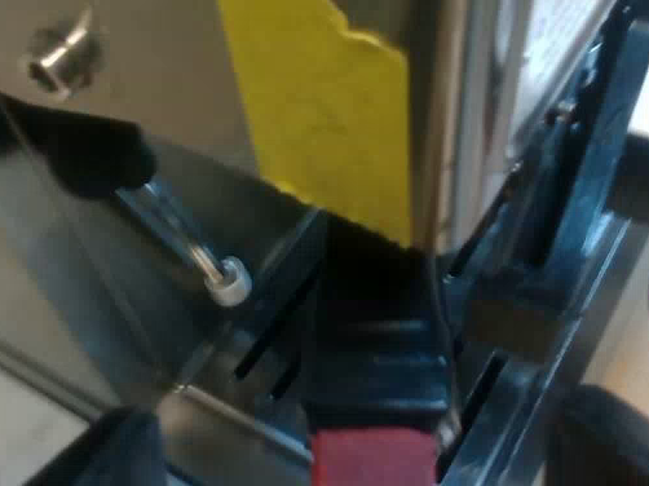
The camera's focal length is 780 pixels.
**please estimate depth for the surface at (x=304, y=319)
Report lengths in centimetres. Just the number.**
29.5

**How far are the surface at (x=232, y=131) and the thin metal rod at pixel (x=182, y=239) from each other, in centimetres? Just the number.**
14.8

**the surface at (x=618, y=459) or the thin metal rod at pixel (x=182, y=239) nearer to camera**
surface at (x=618, y=459)

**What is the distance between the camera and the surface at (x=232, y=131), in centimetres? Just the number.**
10.5

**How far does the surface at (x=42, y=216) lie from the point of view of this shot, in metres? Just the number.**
0.201

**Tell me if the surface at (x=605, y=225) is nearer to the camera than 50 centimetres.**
yes

